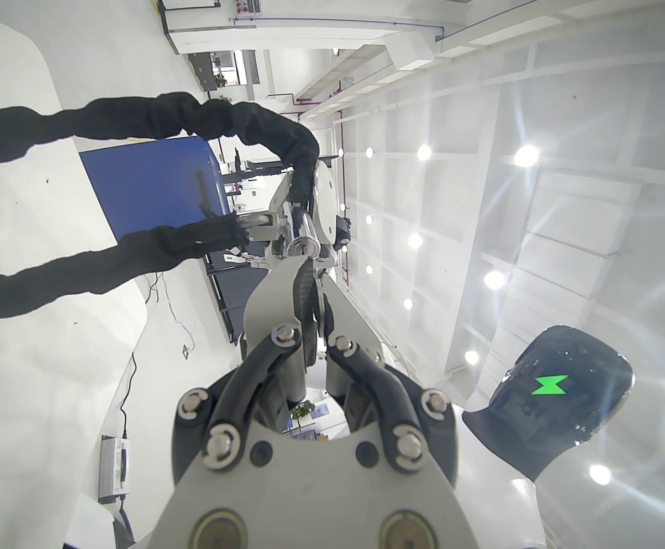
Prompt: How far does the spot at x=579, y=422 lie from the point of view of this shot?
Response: 1.2 feet or so.

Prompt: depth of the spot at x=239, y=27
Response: Roughly 10.0 feet from the viewpoint.

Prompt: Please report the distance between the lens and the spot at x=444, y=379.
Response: 13.9 feet from the camera.

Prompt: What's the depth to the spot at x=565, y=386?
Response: Estimated at 1.2 feet.

